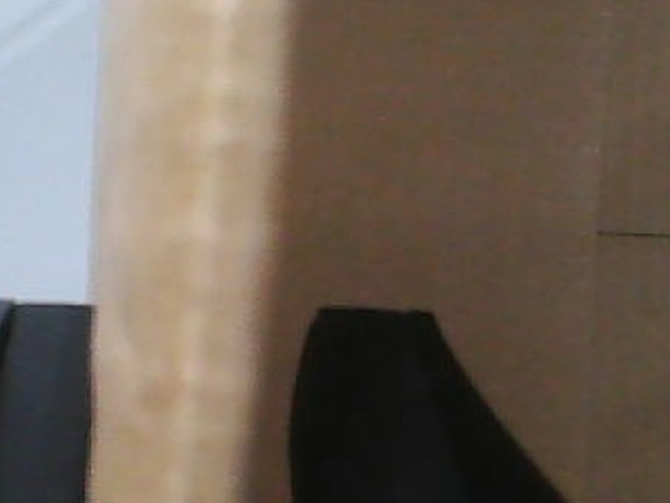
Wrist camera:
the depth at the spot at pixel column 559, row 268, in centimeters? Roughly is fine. about 33 cm
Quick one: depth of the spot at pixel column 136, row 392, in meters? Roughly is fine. about 0.08 m
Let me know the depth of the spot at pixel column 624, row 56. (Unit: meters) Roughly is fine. about 0.33 m
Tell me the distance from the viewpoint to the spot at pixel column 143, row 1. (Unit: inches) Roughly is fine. about 3 in
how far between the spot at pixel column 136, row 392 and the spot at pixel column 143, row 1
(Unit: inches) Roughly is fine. about 1 in
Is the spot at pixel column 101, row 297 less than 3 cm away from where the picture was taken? no
